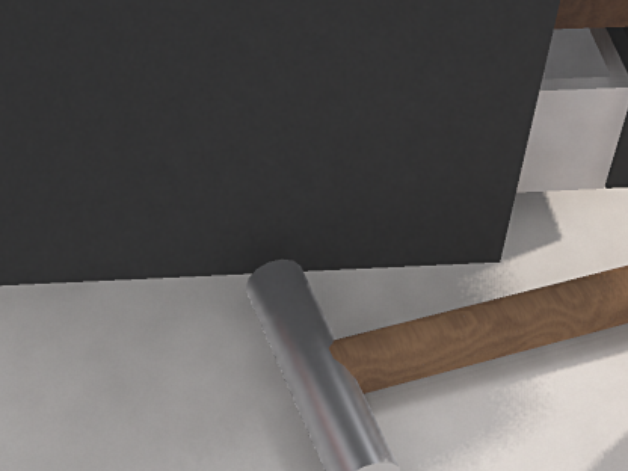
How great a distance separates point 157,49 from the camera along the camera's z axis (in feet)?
1.494

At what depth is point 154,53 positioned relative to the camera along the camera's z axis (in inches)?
17.98

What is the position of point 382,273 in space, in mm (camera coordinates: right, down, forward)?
(32, 18, 557)

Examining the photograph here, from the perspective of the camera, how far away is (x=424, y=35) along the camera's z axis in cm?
46.5

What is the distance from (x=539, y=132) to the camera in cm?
54.7

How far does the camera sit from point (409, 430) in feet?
1.627

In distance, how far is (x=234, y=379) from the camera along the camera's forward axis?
1.671 feet

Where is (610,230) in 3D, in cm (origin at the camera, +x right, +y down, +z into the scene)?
(14.2, -0.3, 58.4)

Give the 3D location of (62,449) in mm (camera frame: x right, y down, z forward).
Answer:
(-102, 86, 480)

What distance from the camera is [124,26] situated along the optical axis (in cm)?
44.6

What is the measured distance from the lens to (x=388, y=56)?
1.545ft

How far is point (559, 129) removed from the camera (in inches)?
21.56
